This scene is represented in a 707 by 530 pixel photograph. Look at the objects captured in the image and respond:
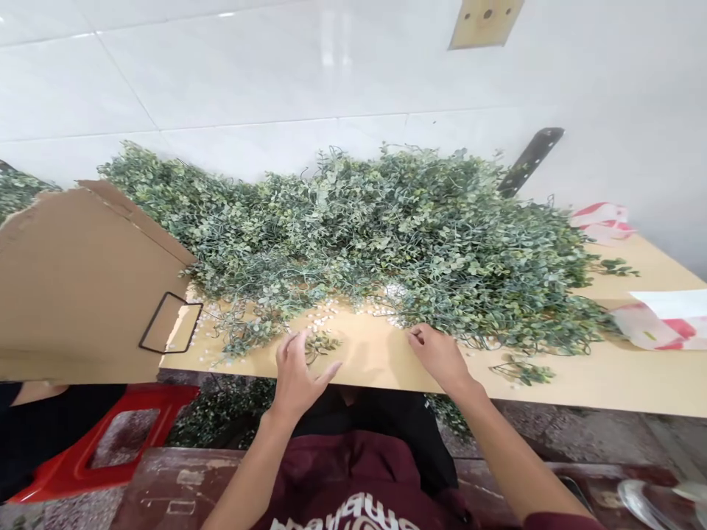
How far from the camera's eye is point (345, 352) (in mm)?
461

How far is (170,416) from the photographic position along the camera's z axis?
0.828 metres

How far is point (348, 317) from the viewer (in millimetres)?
519

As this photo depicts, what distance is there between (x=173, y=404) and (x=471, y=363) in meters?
1.152

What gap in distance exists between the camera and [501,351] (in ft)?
1.624

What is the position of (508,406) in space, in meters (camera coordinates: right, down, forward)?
(0.634, 0.791, 1.106)

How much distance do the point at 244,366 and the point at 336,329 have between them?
0.207 metres

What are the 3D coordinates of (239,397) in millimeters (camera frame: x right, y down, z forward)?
(-521, 800, 983)

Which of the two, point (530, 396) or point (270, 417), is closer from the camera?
point (270, 417)

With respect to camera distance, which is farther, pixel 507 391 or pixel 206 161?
pixel 206 161

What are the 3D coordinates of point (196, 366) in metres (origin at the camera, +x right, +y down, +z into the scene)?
(-0.317, 0.272, 0.421)

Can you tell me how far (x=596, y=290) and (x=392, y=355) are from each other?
48.5 centimetres

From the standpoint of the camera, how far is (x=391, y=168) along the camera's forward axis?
0.547 meters

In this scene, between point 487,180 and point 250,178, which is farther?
point 250,178

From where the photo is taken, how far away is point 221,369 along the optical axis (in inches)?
16.43

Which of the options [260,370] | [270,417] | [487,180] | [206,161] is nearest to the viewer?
[270,417]

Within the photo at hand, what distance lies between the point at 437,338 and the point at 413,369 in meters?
0.100

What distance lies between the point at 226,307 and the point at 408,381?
1.401ft

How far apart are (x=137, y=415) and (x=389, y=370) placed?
1368 mm

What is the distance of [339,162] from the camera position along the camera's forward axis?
545 millimetres

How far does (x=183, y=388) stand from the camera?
3.190 feet

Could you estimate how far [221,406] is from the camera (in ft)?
3.053

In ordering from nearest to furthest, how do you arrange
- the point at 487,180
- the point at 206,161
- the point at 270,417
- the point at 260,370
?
1. the point at 270,417
2. the point at 260,370
3. the point at 487,180
4. the point at 206,161
